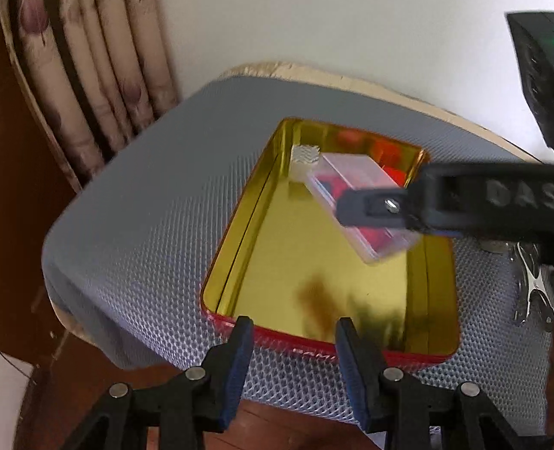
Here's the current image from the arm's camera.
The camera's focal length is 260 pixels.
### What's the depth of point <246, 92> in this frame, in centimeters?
About 46.4 cm from the camera.

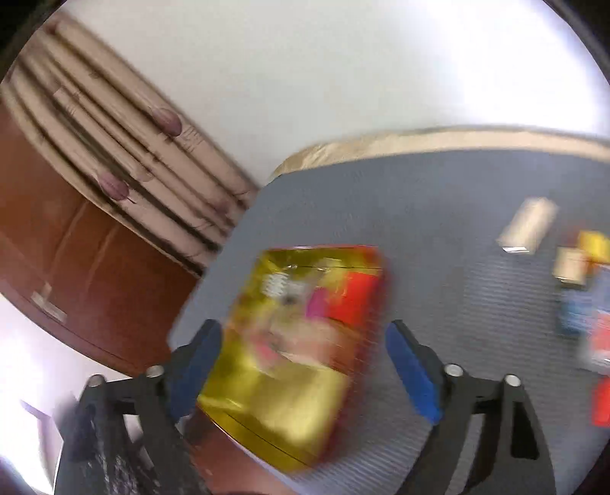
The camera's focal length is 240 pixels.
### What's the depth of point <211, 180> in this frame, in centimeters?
About 77.0 cm from the camera.

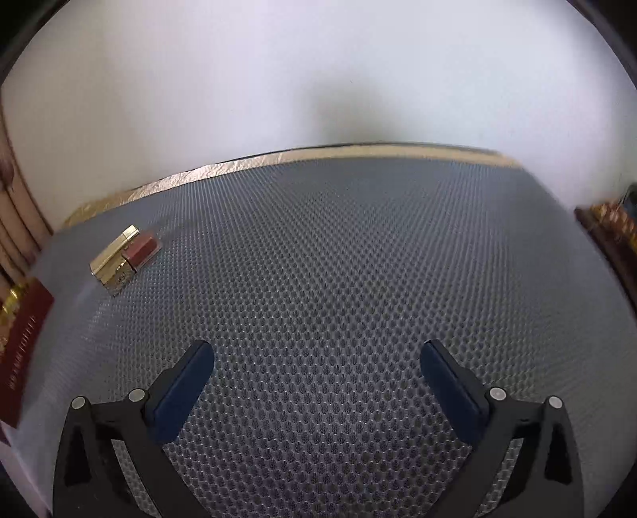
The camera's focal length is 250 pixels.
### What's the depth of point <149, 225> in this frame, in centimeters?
About 30.2 cm from the camera.

